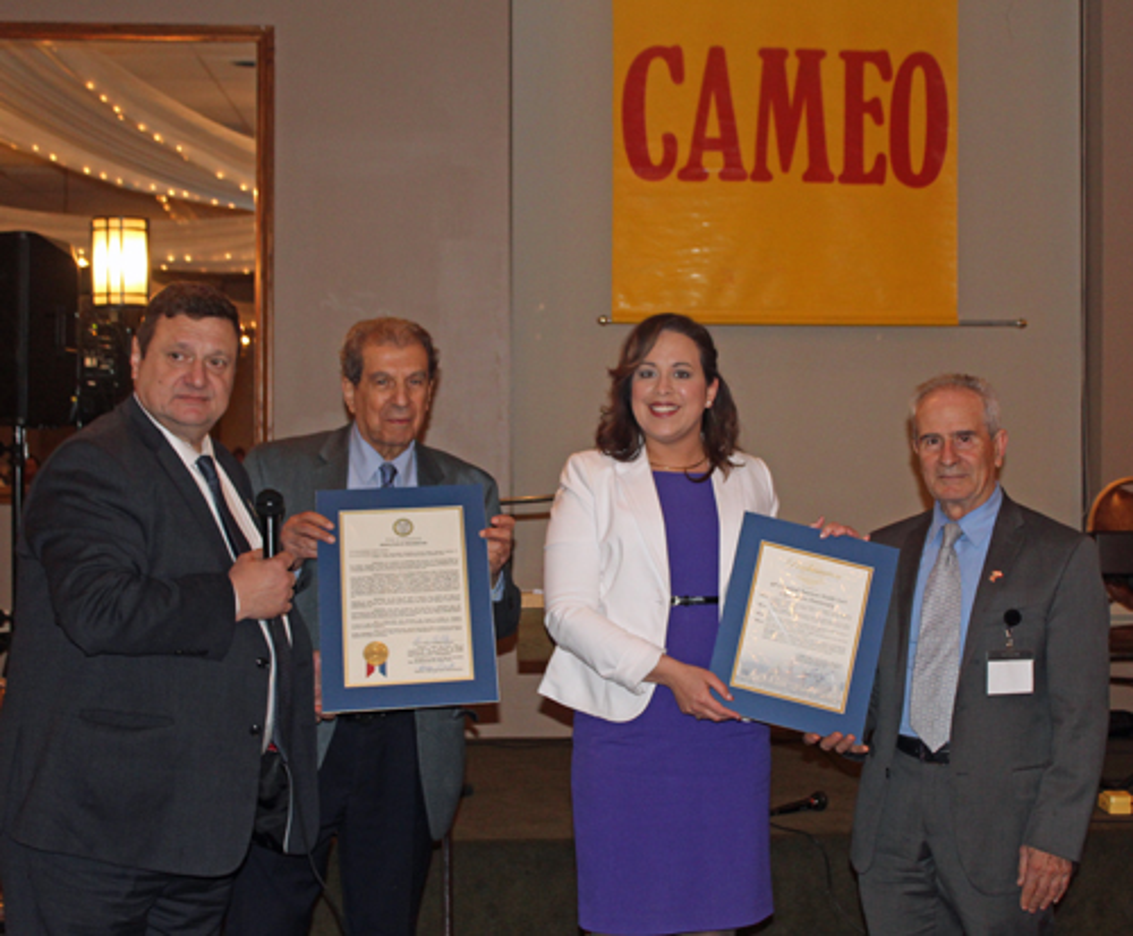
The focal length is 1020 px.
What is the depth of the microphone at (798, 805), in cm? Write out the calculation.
Edge pixels: (769, 809), (828, 803)
Real size parallel to the image plane ≈ 21.4 cm
Apparent size = √((828 − 769)² + (809 − 803)²) = 59 px
Depth = focal length × real size ÷ apparent size = 1020 × 21.4 ÷ 59 = 370.0 cm
